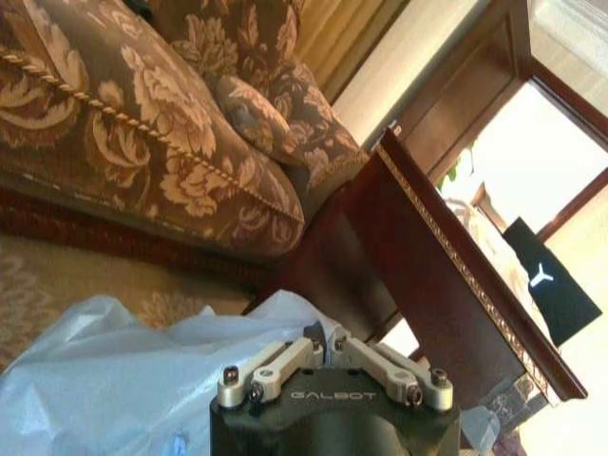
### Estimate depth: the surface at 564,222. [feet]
7.9

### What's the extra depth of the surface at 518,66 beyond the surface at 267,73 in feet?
3.6

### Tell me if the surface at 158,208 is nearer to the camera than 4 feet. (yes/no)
Yes

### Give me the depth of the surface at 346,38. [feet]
10.6

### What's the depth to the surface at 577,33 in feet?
8.6

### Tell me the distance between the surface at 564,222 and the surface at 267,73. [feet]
8.0

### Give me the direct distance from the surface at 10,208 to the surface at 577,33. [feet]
12.2

